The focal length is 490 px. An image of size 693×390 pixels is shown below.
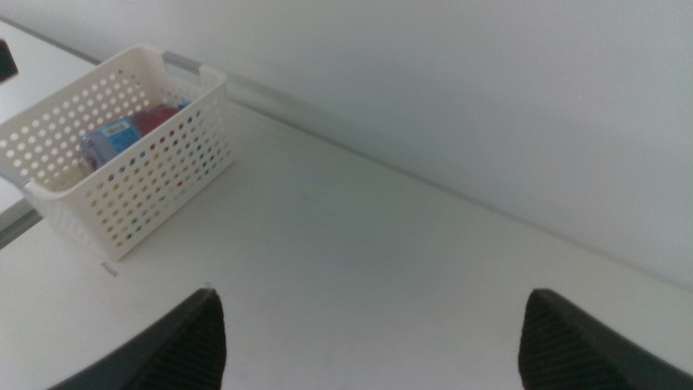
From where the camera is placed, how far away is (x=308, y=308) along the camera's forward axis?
57.3cm

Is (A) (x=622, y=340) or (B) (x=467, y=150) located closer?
(A) (x=622, y=340)

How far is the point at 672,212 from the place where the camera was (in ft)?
1.749

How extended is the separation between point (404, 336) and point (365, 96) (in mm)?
326

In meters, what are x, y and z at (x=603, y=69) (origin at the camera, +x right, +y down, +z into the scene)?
(0.256, -0.124, 0.477)

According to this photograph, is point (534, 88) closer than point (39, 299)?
Yes

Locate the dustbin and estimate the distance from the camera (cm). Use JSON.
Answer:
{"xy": [164, 163], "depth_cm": 61.8}

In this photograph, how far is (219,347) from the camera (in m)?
0.114

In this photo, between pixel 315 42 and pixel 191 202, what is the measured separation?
28.2cm

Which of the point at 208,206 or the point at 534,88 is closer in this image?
the point at 534,88

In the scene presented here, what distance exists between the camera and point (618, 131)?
0.507 m

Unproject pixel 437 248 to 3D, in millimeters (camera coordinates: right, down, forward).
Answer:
(127, 66, 631)

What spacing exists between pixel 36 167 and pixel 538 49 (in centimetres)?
63.7

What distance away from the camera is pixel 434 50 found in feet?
1.865

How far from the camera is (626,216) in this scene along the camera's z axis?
569 mm

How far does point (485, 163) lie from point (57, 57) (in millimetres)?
853

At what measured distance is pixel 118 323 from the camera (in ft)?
1.849

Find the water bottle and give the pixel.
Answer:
(109, 139)

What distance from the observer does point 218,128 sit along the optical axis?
685 millimetres
